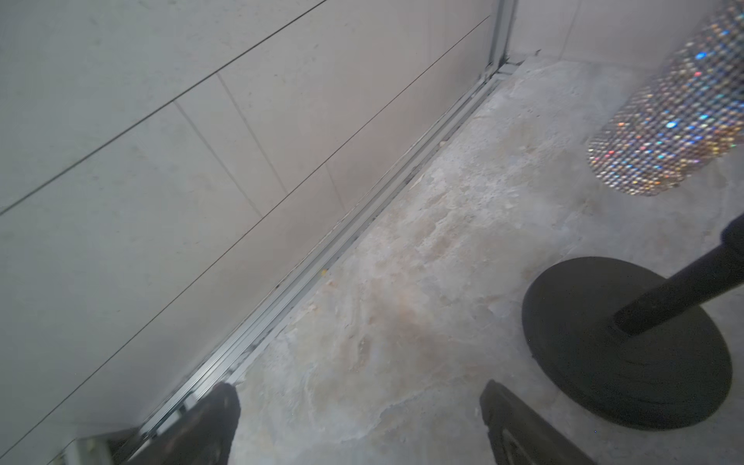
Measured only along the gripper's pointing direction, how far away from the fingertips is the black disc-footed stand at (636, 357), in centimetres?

Looks like 5.8 centimetres.

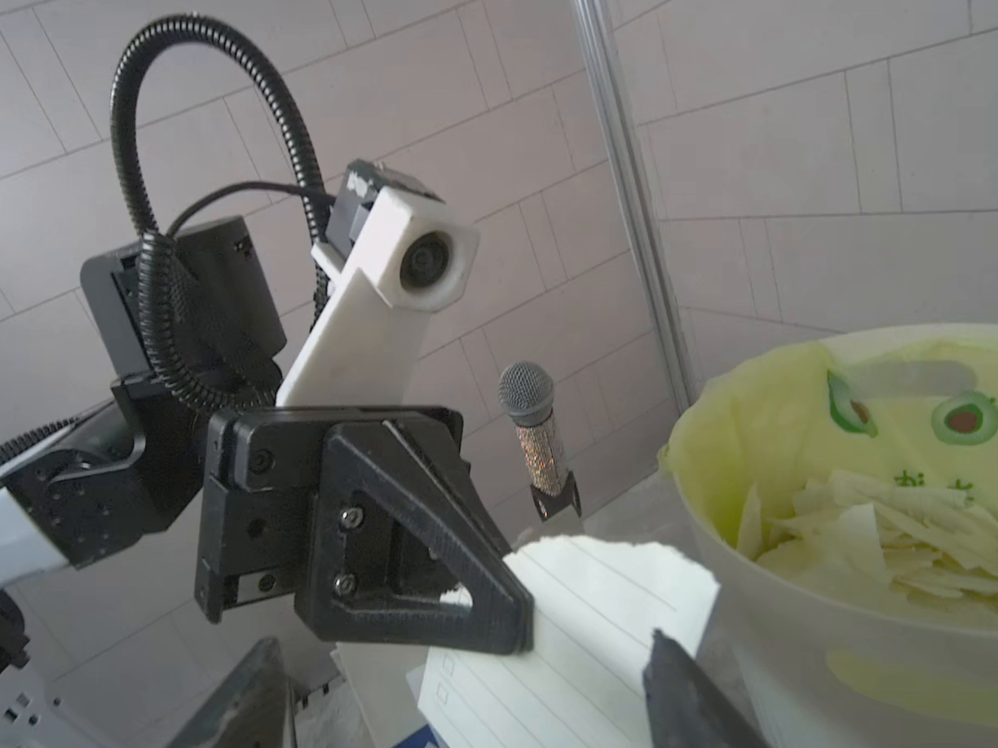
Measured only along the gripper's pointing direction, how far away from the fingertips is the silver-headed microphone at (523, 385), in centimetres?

Looks like 34.2 centimetres.

